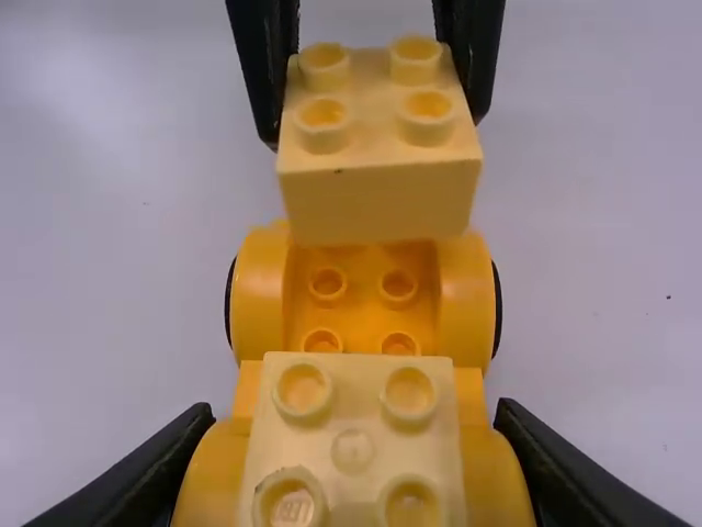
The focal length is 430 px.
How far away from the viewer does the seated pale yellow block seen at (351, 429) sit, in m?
0.065
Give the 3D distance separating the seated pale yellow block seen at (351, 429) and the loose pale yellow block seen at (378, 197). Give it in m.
0.037
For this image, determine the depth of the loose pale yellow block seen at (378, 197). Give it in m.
0.071
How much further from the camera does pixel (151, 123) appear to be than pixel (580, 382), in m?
0.068
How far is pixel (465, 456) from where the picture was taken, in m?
0.072
